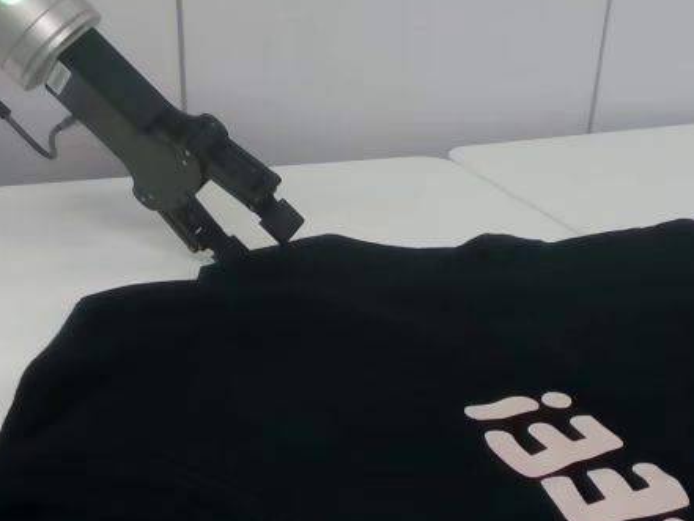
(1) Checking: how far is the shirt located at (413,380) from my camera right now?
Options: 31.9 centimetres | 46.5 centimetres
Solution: 46.5 centimetres
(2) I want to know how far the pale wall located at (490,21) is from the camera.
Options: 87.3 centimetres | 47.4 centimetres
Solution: 87.3 centimetres
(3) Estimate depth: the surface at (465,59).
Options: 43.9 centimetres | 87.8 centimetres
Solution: 87.8 centimetres
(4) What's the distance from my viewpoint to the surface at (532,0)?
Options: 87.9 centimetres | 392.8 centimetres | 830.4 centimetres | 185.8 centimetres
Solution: 87.9 centimetres
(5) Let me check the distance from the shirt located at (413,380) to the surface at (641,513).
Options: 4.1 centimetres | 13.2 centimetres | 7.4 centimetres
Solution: 13.2 centimetres
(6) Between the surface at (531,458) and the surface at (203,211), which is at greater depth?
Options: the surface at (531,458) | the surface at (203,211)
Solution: the surface at (203,211)
